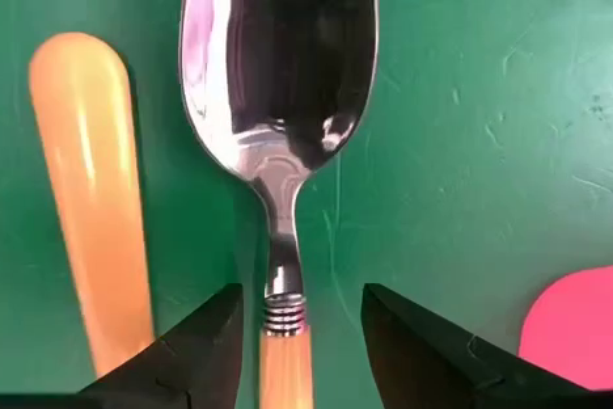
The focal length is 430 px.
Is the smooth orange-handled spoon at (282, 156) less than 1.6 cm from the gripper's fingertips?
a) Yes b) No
b

